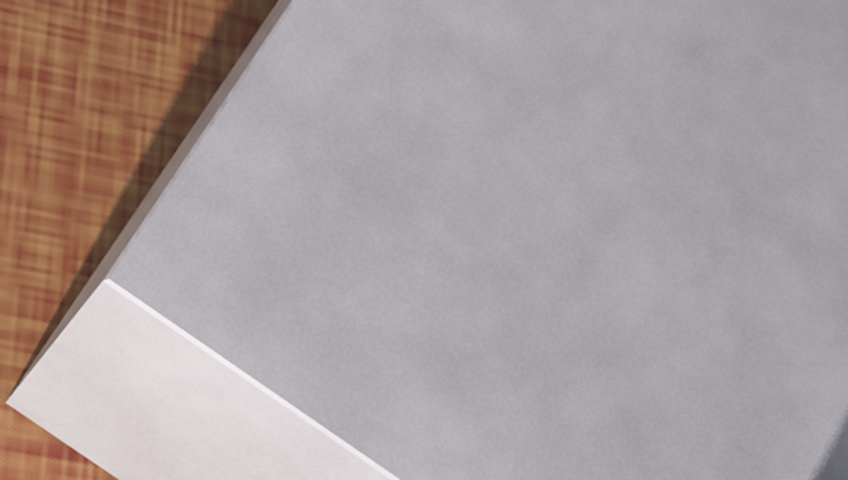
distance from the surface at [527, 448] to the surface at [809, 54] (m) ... 0.148
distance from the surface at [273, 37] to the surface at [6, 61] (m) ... 0.093
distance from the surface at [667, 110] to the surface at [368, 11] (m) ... 0.081
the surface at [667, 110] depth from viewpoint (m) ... 0.620
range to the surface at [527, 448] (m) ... 0.564
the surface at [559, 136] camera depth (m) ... 0.603
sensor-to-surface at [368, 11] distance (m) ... 0.594
